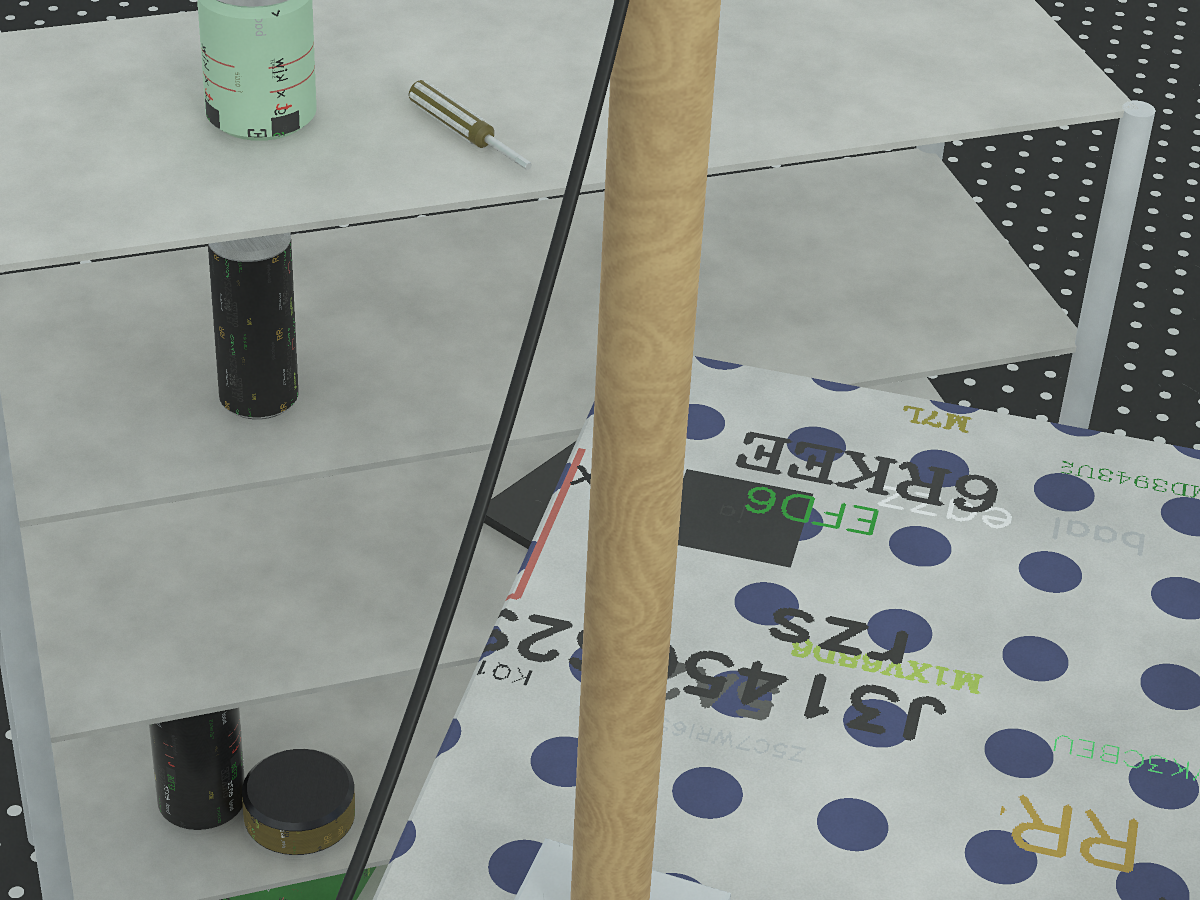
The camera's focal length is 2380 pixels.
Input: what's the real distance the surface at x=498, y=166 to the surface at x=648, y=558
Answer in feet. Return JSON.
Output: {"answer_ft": 2.7}
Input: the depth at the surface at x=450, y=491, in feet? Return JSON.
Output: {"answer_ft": 6.0}
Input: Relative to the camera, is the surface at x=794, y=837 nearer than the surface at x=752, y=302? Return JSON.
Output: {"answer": true}
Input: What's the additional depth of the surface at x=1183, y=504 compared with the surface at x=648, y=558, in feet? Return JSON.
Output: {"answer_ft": 1.1}
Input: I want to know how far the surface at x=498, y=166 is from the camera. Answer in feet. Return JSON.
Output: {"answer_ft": 4.9}
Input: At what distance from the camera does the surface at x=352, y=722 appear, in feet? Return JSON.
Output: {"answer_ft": 6.3}
